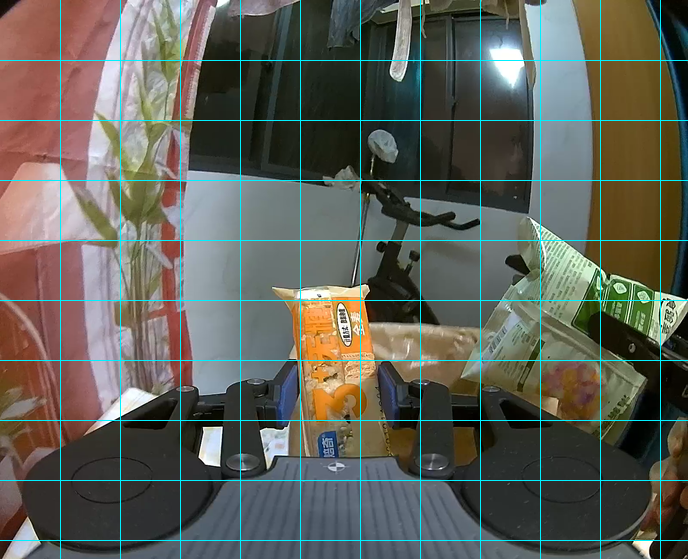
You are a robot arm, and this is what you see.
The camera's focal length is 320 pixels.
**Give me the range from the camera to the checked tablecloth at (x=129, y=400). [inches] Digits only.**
19.4

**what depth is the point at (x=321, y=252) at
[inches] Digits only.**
62.6

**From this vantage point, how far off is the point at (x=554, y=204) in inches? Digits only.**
44.1

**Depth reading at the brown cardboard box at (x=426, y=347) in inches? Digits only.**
17.2

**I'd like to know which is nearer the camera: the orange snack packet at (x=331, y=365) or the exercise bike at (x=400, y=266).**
orange snack packet

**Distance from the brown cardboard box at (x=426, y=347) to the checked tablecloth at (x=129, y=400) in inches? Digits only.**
21.2

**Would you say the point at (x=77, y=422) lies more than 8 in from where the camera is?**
Yes.

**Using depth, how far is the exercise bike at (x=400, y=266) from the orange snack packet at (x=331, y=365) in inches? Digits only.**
51.6

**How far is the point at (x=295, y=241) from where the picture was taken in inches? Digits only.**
56.9

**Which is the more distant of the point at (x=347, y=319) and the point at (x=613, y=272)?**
point at (x=613, y=272)

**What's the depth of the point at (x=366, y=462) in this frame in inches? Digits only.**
2.4

